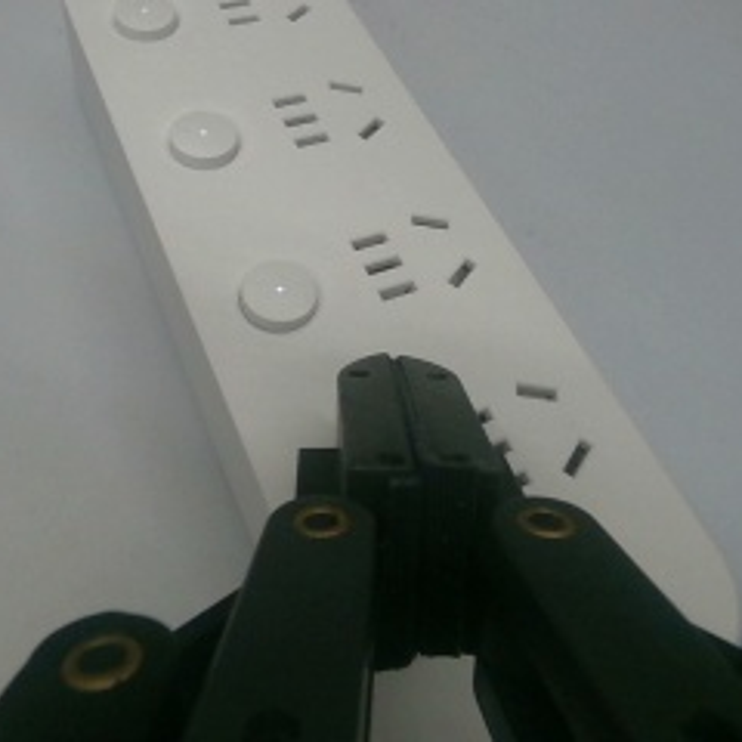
is the round button @ (279, 292) thinner than 3 centimeters across
True or false? true
Looking at this photo, what's the depth of the power strip @ (329, 199)? No need to be exact. 15 centimeters from the camera.
Give me the depth of the round button @ (279, 292). No need to be exact. Maybe 13 centimeters.
